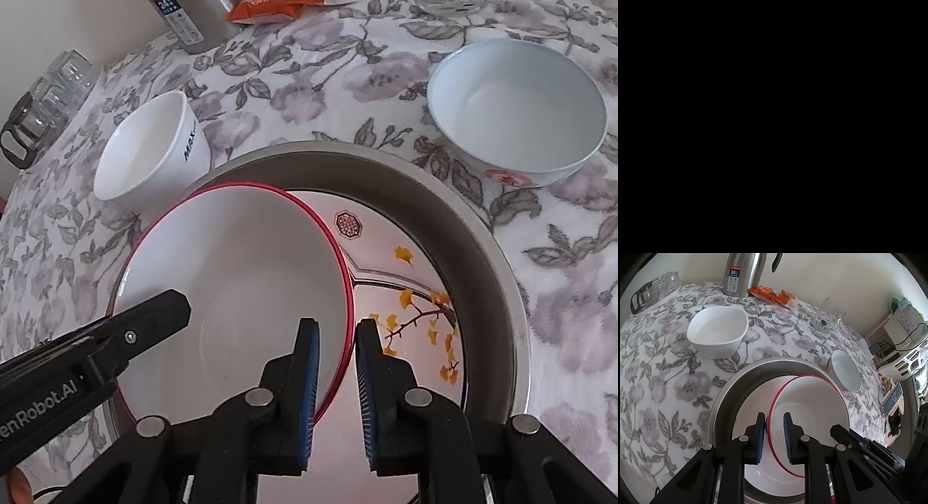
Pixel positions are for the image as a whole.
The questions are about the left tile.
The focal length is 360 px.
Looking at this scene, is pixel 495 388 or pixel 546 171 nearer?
pixel 495 388

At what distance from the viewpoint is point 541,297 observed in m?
0.169

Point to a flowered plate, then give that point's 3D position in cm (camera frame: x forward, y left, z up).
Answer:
(417, 289), at (15.6, -5.0, -1.8)

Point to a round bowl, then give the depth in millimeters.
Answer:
[516, 111], 190 millimeters

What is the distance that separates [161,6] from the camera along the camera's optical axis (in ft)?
1.141

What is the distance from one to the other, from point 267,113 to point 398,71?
125mm

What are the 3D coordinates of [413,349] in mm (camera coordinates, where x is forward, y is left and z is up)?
(155, -48, -46)

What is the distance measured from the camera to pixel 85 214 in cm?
37.3

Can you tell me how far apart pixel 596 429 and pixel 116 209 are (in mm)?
453

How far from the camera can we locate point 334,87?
0.289 m

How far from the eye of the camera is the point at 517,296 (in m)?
0.127

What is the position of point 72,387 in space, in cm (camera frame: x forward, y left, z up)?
(7.4, 6.3, -3.6)

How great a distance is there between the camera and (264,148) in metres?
0.201

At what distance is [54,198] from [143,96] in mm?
210

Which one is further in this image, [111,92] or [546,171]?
[111,92]

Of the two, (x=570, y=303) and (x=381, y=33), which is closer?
(x=570, y=303)

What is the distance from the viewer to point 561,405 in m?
0.142

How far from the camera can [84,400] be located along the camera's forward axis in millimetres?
77

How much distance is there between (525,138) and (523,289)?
0.095 m
